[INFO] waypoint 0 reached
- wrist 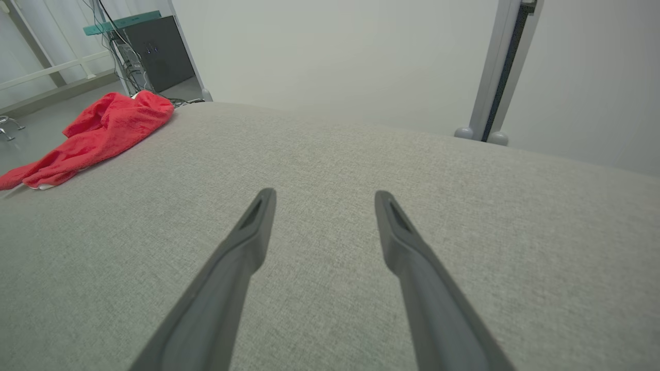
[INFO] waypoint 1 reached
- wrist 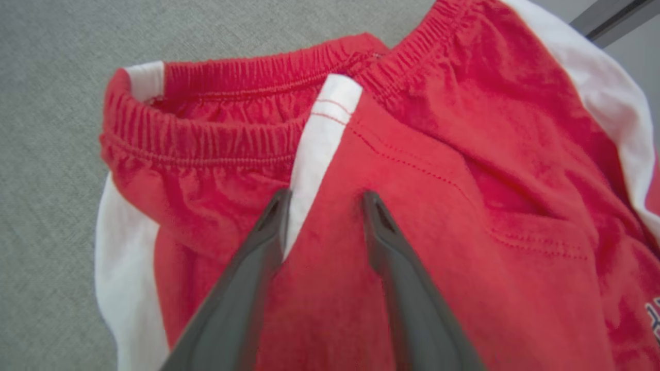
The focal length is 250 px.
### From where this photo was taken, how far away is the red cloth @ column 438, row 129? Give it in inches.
~4.9 in

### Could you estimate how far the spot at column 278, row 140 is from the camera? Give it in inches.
~4.2 in

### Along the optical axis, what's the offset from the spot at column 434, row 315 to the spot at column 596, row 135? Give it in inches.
~2.9 in

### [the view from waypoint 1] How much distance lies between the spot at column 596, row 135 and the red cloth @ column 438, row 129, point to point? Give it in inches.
~3.8 in

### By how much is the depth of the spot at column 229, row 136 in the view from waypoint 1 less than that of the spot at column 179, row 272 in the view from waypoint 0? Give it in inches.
3.8 in

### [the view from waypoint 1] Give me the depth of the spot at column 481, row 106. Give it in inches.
~5.3 in

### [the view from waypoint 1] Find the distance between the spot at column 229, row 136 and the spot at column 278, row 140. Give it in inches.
~0.8 in

